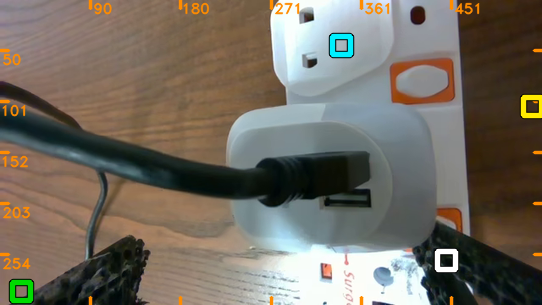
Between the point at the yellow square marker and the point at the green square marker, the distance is 45.1 centimeters.
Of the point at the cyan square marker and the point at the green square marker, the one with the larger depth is the point at the green square marker.
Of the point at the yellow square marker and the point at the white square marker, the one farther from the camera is the point at the yellow square marker.
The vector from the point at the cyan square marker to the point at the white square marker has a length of 7.9 centimeters.
